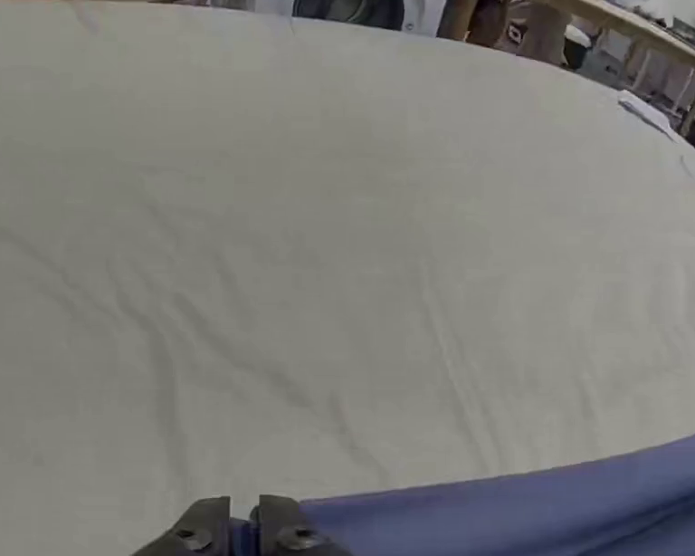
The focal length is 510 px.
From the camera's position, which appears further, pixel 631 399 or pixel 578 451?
pixel 631 399

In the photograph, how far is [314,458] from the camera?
9.71 inches

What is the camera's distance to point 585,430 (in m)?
0.313

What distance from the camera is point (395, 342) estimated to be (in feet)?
1.057

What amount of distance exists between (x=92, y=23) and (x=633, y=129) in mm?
1025

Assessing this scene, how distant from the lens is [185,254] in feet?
1.061

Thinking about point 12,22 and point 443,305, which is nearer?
point 443,305

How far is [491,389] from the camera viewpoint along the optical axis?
316 mm

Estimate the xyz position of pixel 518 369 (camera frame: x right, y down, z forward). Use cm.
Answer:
(11.6, 6.0, 33.6)

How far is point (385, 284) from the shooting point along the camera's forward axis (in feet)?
1.179

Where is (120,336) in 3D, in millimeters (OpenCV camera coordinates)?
(-123, 33, 261)

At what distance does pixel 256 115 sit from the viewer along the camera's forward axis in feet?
1.667

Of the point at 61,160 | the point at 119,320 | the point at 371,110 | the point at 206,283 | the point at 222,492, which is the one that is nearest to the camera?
the point at 222,492

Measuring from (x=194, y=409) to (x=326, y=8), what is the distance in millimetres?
1438

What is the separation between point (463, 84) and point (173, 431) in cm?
74.5

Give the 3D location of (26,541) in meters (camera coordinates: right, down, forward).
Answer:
(-0.129, 0.113, 0.168)

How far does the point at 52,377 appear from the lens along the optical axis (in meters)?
0.228

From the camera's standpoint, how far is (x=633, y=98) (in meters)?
1.181

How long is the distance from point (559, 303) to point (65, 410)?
366 mm

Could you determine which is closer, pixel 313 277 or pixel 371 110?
pixel 313 277

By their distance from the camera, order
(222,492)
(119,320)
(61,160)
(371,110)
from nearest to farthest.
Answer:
(222,492) < (119,320) < (61,160) < (371,110)

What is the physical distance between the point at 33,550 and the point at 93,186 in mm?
267

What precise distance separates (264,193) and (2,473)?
11.08 inches
